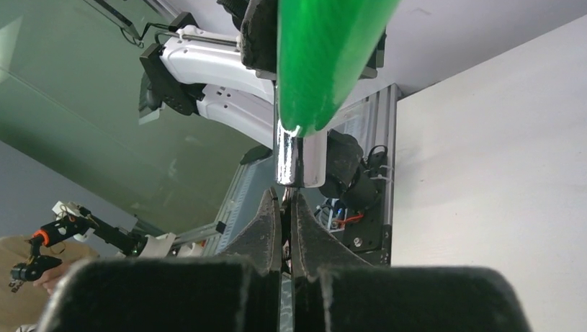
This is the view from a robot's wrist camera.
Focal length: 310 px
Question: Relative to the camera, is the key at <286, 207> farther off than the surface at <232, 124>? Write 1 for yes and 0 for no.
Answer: 0

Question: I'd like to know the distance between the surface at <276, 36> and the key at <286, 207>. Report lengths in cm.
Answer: 6.3 centimetres

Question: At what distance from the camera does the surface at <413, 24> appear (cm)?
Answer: 60.0 centimetres

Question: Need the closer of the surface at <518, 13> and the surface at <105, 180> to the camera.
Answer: the surface at <518, 13>

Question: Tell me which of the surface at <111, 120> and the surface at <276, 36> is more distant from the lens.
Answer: the surface at <111, 120>

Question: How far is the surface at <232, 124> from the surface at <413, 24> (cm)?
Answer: 41.1 centimetres

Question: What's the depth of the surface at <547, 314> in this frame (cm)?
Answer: 29.7 centimetres

